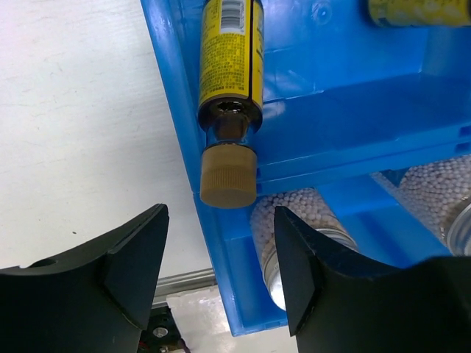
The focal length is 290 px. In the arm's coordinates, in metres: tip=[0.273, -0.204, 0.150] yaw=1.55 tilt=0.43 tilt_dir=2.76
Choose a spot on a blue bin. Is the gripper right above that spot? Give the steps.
Blue bin: at (363, 98)
Where the gripper would land: (219, 211)
Error right in the picture ≈ 0.129 m
Error up in the picture ≈ 0.034 m
Picture right, in the arm's axes = (cos(yaw), sin(yaw)) = (cos(1.55), sin(1.55)) = (0.021, 1.000)
Picture up, in the arm's axes = (-sin(yaw), cos(yaw)) = (-1.000, 0.021)
Move = error right · picture right + error up · picture up = 0.129 · (0.021, 1.000) + 0.034 · (-1.000, 0.021) = (-0.031, 0.130) m
Goal = tip + move = (0.273, -0.204) + (-0.031, 0.130) = (0.242, -0.074) m
Distance to move = √((-0.031)² + 0.130²) = 0.134 m
Lined up (within 0.02 m)? 0.134 ≥ 0.02, so no
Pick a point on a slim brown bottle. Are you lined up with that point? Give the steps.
Slim brown bottle: at (231, 62)
Where the gripper would land: (219, 211)
Error right in the picture ≈ 0.014 m
Error up in the picture ≈ 0.067 m
Picture right, in the arm's axes = (cos(yaw), sin(yaw)) = (cos(1.55), sin(1.55)) = (0.021, 1.000)
Picture up, in the arm's axes = (-sin(yaw), cos(yaw)) = (-1.000, 0.021)
Move = error right · picture right + error up · picture up = 0.014 · (0.021, 1.000) + 0.067 · (-1.000, 0.021) = (-0.067, 0.015) m
Goal = tip + move = (0.273, -0.204) + (-0.067, 0.015) = (0.206, -0.189) m
Distance to move = √((-0.067)² + 0.015²) = 0.069 m
Lined up (within 0.02 m)? 0.069 ≥ 0.02, so no
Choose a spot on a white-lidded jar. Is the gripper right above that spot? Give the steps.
White-lidded jar: at (306, 202)
Where the gripper would land: (219, 211)
Error right in the picture ≈ 0.058 m
Error up in the picture ≈ -0.015 m, ignoring height (the point only appears above the landing spot because of the viewpoint)
Picture right, in the arm's axes = (cos(yaw), sin(yaw)) = (cos(1.55), sin(1.55)) = (0.021, 1.000)
Picture up, in the arm's axes = (-sin(yaw), cos(yaw)) = (-1.000, 0.021)
Move = error right · picture right + error up · picture up = 0.058 · (0.021, 1.000) + (-0.015) · (-1.000, 0.021) = (0.016, 0.058) m
Goal = tip + move = (0.273, -0.204) + (0.016, 0.058) = (0.289, -0.146) m
Distance to move = √(0.016² + 0.058²) = 0.060 m
Lined up (within 0.02 m)? 0.060 ≥ 0.02, so no
